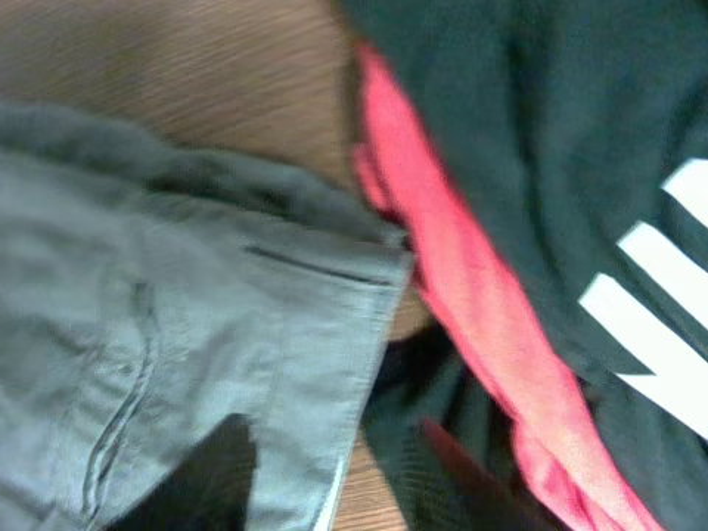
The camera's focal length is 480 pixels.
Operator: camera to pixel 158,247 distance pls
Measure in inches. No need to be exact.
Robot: 8 inches
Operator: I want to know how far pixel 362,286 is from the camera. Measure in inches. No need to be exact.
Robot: 7 inches
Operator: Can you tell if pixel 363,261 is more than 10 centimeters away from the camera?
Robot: Yes
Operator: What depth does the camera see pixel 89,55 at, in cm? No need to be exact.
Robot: 24 centimeters
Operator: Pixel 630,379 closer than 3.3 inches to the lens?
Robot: No
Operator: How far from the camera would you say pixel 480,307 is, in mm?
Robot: 175 millimeters
